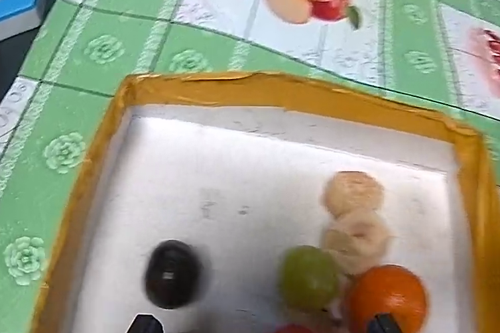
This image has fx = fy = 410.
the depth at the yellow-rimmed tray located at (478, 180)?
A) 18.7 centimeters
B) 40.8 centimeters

A) 18.7 centimeters

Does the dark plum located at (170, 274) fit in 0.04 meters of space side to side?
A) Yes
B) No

A) Yes

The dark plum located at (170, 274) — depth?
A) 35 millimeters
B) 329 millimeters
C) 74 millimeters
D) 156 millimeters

D) 156 millimeters

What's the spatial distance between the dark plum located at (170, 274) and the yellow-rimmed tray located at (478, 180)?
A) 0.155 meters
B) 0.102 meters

A) 0.155 meters

